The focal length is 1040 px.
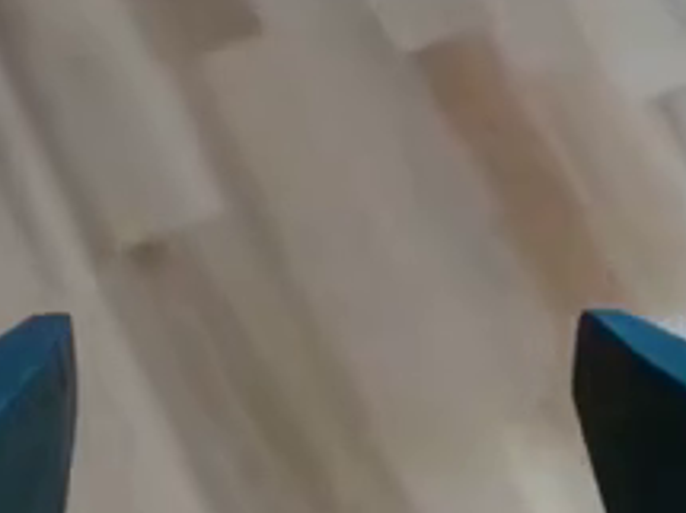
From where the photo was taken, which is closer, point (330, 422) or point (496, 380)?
point (330, 422)

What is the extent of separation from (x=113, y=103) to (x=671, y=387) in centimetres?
22.4

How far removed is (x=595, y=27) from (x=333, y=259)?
0.527 feet

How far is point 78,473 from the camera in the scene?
24.6 cm

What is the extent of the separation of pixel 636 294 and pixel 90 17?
7.76 inches

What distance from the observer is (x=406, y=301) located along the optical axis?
308 mm

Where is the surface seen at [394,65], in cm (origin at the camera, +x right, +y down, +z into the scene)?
(1.6, -6.3, 34.1)

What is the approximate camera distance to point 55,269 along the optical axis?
10.25 inches

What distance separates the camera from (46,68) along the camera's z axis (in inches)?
11.01

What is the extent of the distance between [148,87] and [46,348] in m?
0.210

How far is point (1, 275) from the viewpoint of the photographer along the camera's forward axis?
0.253 m

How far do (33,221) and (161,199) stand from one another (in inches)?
1.45

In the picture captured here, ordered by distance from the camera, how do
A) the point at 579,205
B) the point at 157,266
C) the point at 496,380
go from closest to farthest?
1. the point at 157,266
2. the point at 496,380
3. the point at 579,205

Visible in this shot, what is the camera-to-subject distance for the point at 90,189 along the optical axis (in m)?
0.273

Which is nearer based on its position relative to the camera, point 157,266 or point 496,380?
point 157,266

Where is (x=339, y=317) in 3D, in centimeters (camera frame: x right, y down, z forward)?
(-0.2, 1.7, 29.5)

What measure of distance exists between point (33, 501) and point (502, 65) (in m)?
0.301

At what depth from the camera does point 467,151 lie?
1.121 ft

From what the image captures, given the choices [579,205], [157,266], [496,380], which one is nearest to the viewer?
[157,266]

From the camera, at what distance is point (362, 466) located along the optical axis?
282 mm

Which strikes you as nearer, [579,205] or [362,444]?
[362,444]

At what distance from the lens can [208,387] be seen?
0.883 feet

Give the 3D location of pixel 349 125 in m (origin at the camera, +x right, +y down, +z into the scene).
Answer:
(0.001, -0.041, 0.322)
